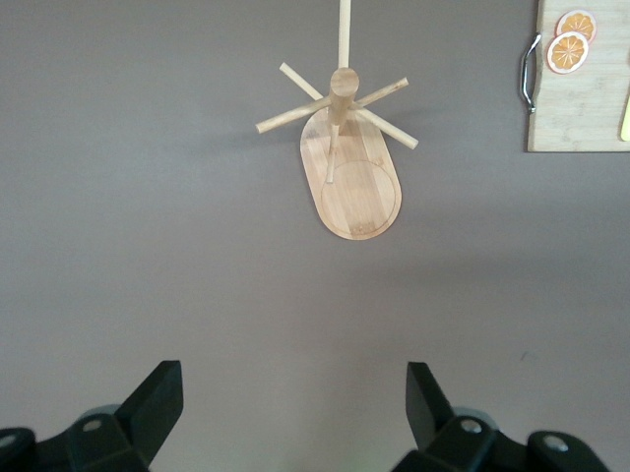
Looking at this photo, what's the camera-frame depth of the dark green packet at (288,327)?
I can't tell, because I don't see any dark green packet.
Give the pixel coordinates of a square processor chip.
I don't see a square processor chip.
